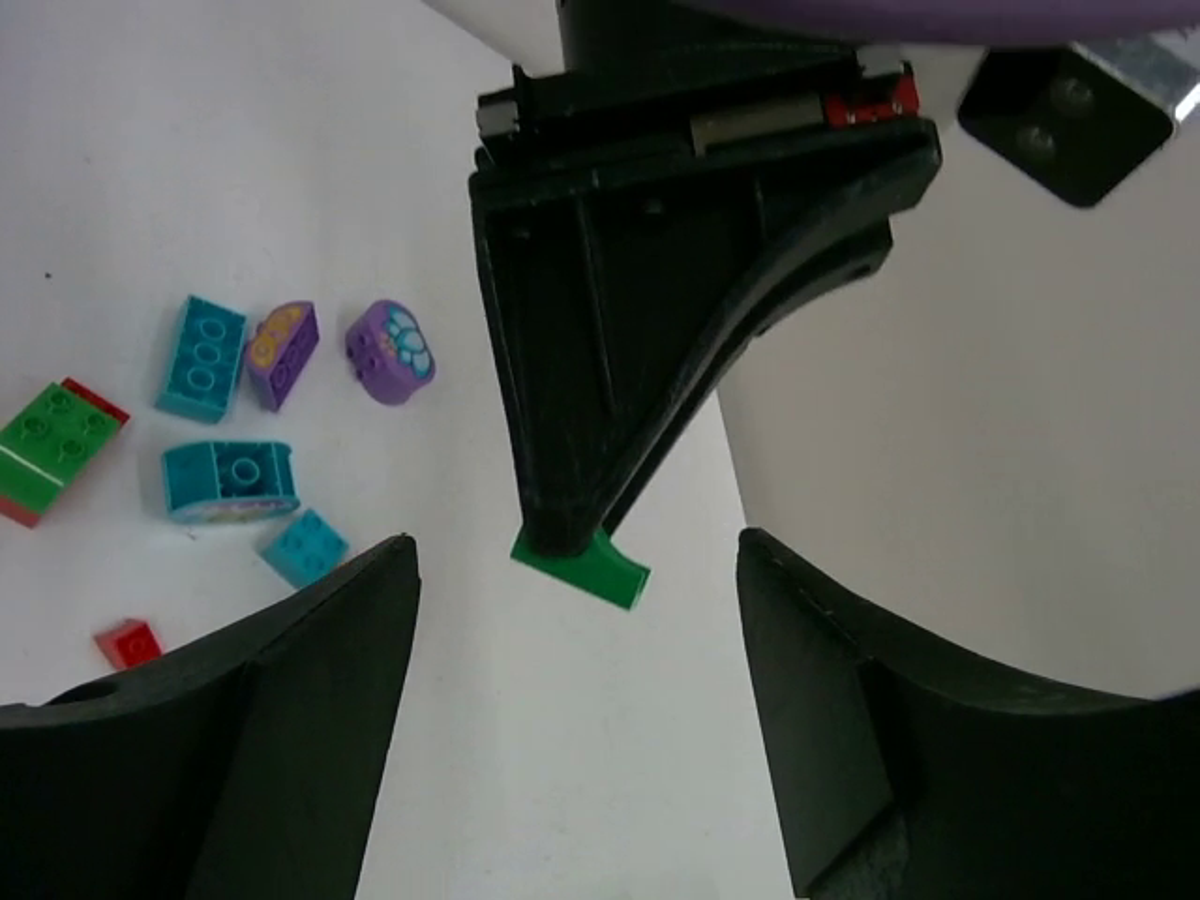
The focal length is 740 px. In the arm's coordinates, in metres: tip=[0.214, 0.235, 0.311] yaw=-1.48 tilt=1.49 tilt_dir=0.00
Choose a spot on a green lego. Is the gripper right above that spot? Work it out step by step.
Green lego: pixel (57, 435)
Going straight down, the gripper lands at: (116, 755)
Gap right in the picture: about -0.072 m
Gap up in the picture: about 0.115 m
Picture right, in the arm's axes = (cos(yaw), sin(yaw)) = (cos(-1.48), sin(-1.48)) = (0.091, -0.996)
Picture up, in the arm's axes = (-sin(yaw), cos(yaw)) = (0.996, 0.091)
Move = gap right * picture right + gap up * picture up = -0.072 * (0.091, -0.996) + 0.115 * (0.996, 0.091) = (0.108, 0.082) m
Goal = tip + move = (0.214, 0.235) + (0.108, 0.082) = (0.322, 0.317) m
Length of the move = sqrt(0.108^2 + 0.082^2) = 0.136 m
Lined up (within 0.02 m)? 0.136 >= 0.02, so no
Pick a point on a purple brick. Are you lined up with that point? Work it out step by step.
Purple brick: pixel (282, 347)
Going straight down, the gripper lands at: (116, 755)
Gap right in the picture: about 0.005 m
Gap up in the picture: about 0.209 m
Picture right, in the arm's axes = (cos(yaw), sin(yaw)) = (cos(-1.48), sin(-1.48)) = (0.091, -0.996)
Picture up, in the arm's axes = (-sin(yaw), cos(yaw)) = (0.996, 0.091)
Move = gap right * picture right + gap up * picture up = 0.005 * (0.091, -0.996) + 0.209 * (0.996, 0.091) = (0.209, 0.014) m
Goal = tip + move = (0.214, 0.235) + (0.209, 0.014) = (0.423, 0.249) m
Length of the move = sqrt(0.209^2 + 0.014^2) = 0.209 m
Lined up (within 0.02 m)? 0.209 >= 0.02, so no
